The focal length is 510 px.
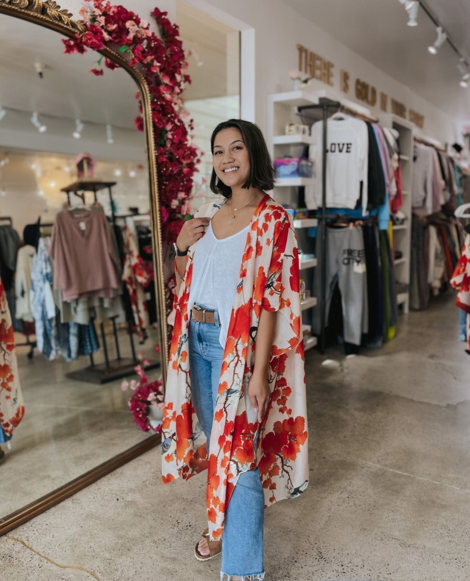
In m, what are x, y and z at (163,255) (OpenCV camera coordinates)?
(-0.41, -0.20, 2.92)

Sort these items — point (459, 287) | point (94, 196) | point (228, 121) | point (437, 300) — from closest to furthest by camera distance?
1. point (228, 121)
2. point (459, 287)
3. point (94, 196)
4. point (437, 300)

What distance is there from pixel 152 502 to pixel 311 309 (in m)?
2.76

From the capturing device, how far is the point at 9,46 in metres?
2.38

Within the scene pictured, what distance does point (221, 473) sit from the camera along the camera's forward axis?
1.64 meters

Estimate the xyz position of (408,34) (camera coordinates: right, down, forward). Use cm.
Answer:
(168, -247, 488)

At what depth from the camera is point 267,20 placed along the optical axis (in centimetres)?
385

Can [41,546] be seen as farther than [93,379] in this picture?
No

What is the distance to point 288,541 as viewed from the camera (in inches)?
80.6

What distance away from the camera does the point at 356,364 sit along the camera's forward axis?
14.3ft

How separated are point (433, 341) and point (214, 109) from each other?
10.2 ft

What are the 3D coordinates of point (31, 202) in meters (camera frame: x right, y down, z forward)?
(-1.32, -0.57, 3.27)

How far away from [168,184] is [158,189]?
7cm

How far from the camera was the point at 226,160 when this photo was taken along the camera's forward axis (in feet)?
5.44

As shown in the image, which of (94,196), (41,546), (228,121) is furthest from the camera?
(94,196)

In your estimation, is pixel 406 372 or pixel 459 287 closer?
pixel 459 287

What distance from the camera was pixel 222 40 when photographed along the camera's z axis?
13.8 feet

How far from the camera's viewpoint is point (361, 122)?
4.32m

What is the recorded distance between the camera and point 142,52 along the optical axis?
2.67 meters

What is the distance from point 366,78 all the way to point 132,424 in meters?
4.68

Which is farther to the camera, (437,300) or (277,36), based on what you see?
(437,300)

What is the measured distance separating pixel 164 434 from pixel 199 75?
3871 mm

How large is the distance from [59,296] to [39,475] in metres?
1.37
